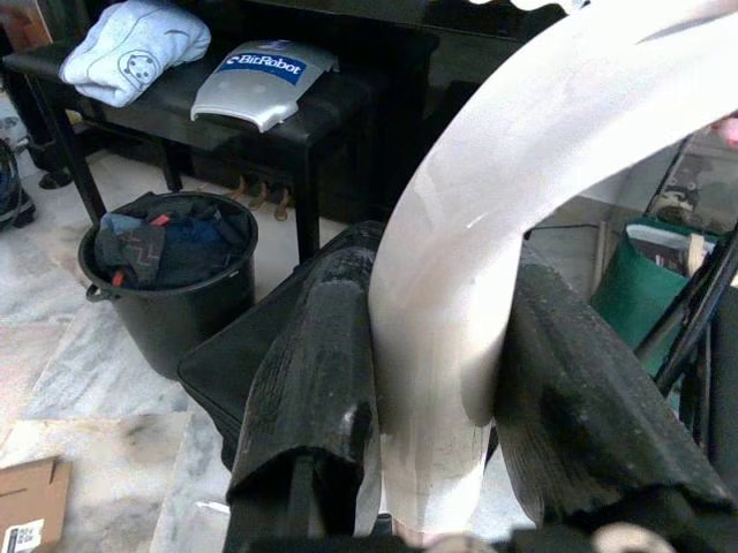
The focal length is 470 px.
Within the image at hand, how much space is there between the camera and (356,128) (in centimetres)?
84.0

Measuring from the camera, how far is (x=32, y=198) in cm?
132.8

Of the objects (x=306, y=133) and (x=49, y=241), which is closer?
(x=306, y=133)

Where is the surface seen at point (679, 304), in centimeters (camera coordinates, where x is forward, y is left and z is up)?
(66.1, -43.8, -5.1)

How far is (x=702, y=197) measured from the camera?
1027 mm

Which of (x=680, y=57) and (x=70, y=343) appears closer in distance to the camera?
(x=680, y=57)

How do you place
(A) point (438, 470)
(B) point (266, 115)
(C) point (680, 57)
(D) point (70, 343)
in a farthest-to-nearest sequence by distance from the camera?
(D) point (70, 343)
(B) point (266, 115)
(A) point (438, 470)
(C) point (680, 57)

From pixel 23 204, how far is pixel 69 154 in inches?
10.58

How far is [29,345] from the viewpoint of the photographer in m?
0.957

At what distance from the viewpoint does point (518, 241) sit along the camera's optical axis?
5.8cm

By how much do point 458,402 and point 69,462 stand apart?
0.943 m

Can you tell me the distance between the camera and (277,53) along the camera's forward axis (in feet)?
2.551

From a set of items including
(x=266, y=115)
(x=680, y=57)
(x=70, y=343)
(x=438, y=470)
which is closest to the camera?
(x=680, y=57)

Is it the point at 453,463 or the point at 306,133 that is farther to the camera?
the point at 306,133

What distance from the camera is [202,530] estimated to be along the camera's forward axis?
724 mm

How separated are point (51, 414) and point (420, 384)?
1.013m

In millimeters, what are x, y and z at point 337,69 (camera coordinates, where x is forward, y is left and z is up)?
(829, 58, 353)

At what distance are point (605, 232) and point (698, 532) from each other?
1.309 meters

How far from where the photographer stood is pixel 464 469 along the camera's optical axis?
0.291 feet

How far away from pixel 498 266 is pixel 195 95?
2.786 feet

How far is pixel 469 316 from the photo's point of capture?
0.060 m

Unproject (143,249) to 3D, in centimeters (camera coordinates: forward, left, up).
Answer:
(76.5, 37.1, 3.1)

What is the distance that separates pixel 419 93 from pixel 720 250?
545 millimetres
